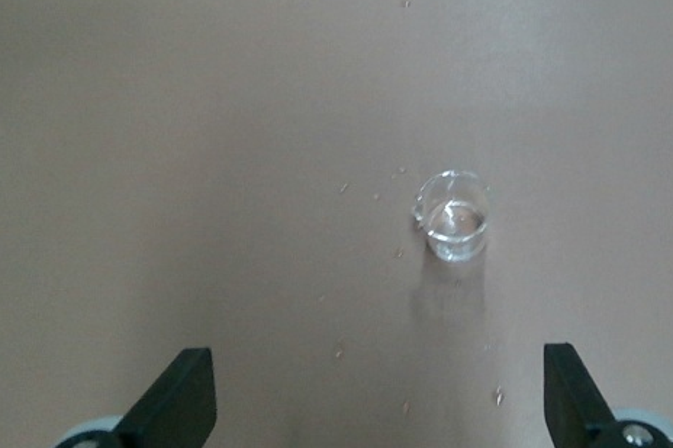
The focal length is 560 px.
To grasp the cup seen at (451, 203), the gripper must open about 5.6 centimetres.
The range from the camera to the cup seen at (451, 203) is 43.0 centimetres.
